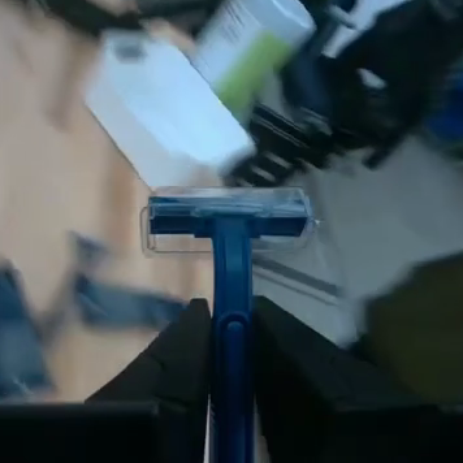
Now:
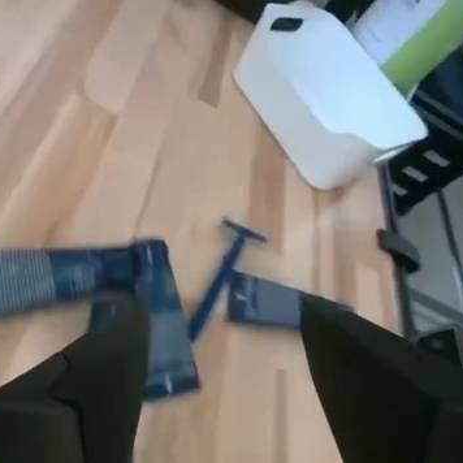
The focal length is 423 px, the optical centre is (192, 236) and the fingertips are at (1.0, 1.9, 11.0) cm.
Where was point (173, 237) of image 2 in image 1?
[23, 256]
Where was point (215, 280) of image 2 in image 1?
[65, 288]
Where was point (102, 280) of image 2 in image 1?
out of view
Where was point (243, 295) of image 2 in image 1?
[90, 299]
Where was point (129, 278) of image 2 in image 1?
out of view
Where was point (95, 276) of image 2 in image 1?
out of view
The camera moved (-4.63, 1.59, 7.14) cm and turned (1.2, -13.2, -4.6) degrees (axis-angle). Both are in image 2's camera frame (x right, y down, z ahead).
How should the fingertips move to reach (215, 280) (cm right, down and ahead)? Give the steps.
Same point in image 1: (65, 288)
Lens distortion: small
Without the rotation = (65, 288) rotated by (-1.2, 13.2, 4.6) degrees = (162, 289)
Parallax in x = 162 − 215 = -53 px
Pixels from centre = 162 − 192 = -30 px
Depth = (focal length × move right − pixels from centre × move ahead) / parallax = (423 × (-4.63) − (-30) × 7.14) / (-53) = (-1958.49 − (-214.2)) / (-53) = -1744.29 / (-53) = 32.9 cm
Right of the camera = (x − centre x) × depth / focal length = (215 − 192) × 32.9 / 423 = 1.8 cm
Down from the camera = (y − centre y) × depth / focal length = (280 − 236) × 32.9 / 423 = 3.4 cm
Offset = (right, down, depth) − fingertips = (1.8, 3.4, 32.9) − (1.0, 1.9, 11.0) = (0.8, 1.5, 21.9) cm
Is that point where the fingertips would close? no
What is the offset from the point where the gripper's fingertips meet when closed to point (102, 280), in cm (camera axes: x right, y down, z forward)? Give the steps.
Same point in image 1: out of view, so can't triangulate
Depth ≈ 26.7 cm
Right of the camera = (x − centre x) × depth / focal length = (102 − 192) × 26.7 / 423 = -5.7 cm
Down from the camera = (y − centre y) × depth / focal length = (280 − 236) × 26.7 / 423 = 2.8 cm
Offset = (right, down, depth) − fingertips = (-5.7, 2.8, 26.7) − (1.0, 1.9, 11.0) = (-6.7, 0.9, 15.7) cm
Is that point where the fingertips would close? no
